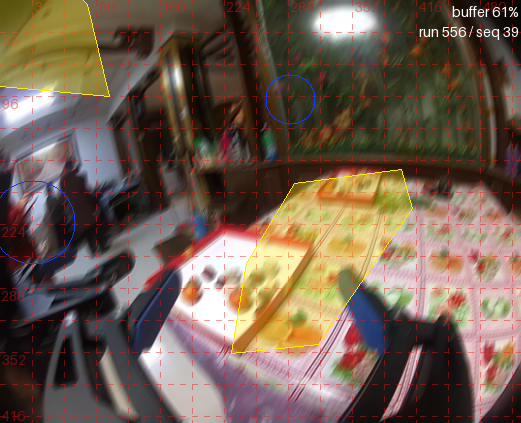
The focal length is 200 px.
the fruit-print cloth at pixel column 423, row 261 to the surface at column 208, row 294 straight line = 0.42 metres
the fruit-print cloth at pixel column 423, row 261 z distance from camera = 0.29 metres
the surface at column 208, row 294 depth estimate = 0.33 metres
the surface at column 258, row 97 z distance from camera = 1.65 metres
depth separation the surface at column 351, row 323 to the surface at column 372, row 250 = 0.13 metres
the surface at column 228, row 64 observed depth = 3.58 metres
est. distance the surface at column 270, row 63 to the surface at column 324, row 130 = 0.76 metres
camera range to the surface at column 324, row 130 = 1.39 metres
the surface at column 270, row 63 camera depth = 1.35 metres
